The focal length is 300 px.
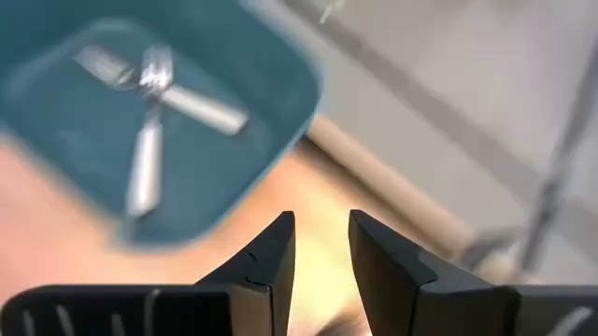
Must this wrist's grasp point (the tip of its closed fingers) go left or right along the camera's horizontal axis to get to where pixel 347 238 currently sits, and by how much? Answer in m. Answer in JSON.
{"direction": "right", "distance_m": 0.041}

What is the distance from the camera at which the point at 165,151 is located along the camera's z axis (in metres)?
0.298

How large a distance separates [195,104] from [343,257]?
220 mm

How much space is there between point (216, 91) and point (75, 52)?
14.9cm

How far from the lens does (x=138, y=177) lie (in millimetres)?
278

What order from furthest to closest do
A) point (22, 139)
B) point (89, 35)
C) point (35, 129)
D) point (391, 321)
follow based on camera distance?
point (89, 35) → point (35, 129) → point (22, 139) → point (391, 321)

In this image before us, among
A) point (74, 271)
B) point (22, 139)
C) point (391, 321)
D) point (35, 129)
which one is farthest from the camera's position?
point (35, 129)

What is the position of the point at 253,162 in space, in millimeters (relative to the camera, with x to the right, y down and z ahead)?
(-45, -6, 312)

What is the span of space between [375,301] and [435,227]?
0.278 m

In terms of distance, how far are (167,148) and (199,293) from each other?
0.958 feet

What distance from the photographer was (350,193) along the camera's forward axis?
12.93 inches

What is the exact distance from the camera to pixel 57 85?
295 millimetres

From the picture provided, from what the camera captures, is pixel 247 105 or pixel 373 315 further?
pixel 247 105

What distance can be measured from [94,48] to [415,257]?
37.6cm

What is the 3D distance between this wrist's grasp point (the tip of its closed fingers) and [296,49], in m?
0.167

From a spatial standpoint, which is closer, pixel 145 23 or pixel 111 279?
pixel 111 279

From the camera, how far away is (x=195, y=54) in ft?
1.035

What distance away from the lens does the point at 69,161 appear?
272 mm

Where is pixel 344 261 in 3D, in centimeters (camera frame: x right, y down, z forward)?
(4.7, 9.4, 30.3)

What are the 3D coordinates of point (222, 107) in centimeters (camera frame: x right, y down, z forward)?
(-8.0, -6.5, 32.2)

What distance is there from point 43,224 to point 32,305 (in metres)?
0.294

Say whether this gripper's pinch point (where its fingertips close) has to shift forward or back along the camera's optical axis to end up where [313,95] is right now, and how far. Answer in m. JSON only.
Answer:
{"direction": "forward", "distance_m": 0.123}

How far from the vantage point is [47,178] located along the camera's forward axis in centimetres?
27.0

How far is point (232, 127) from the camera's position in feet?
1.041

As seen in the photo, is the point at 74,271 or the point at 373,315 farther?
the point at 74,271

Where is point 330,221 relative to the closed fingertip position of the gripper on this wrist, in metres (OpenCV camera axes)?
(0.024, 0.036, 0.205)

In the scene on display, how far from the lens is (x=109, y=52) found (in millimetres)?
318
